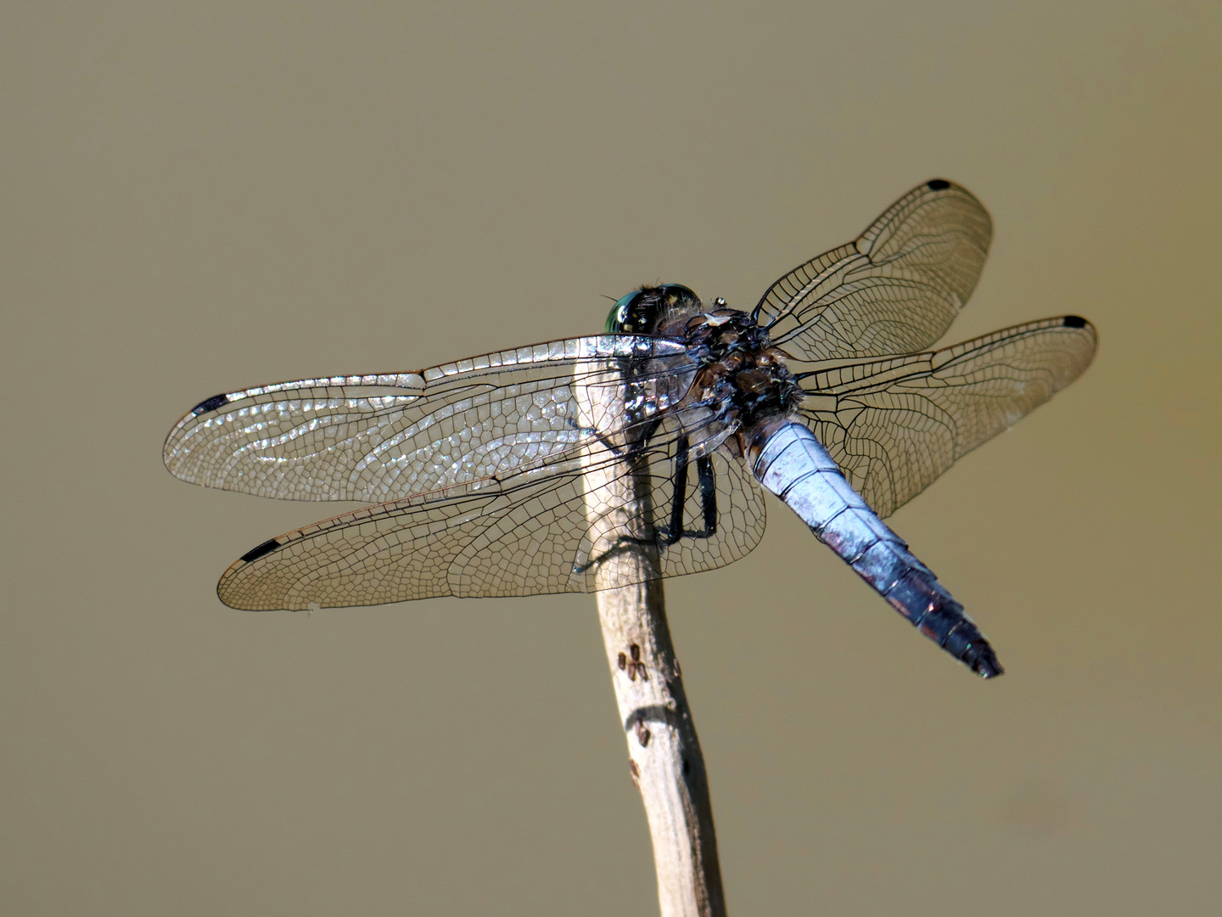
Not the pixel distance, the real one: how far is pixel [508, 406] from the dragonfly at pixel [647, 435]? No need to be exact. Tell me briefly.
Close to 10 mm.
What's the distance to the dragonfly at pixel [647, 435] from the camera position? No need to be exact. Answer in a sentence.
I'd estimate 77 mm.
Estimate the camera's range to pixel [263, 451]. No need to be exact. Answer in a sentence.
I'd estimate 78 mm.
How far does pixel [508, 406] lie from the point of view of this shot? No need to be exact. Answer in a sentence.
It's about 77 mm away.
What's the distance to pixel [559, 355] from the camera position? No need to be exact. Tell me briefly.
Close to 75 mm.
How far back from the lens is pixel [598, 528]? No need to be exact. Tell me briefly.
76 mm.
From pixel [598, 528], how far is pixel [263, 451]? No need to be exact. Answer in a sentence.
They're about 26 mm apart.
